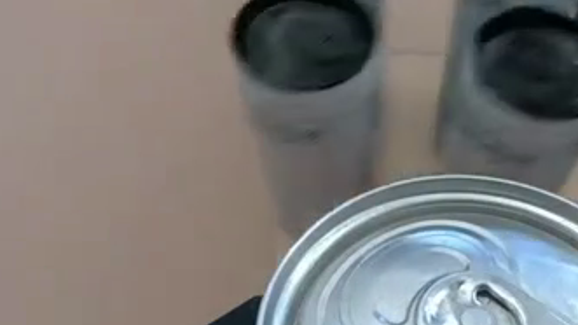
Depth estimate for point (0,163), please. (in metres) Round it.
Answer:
It's roughly 0.47 m from the lens.
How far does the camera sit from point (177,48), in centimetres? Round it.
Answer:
The camera is 53 cm from point (177,48).
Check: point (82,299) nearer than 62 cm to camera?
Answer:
Yep
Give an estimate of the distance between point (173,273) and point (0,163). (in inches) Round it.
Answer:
Somewhere around 7 in.
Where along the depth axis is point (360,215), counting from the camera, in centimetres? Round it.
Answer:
Roughly 9 cm.
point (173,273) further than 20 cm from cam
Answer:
Yep
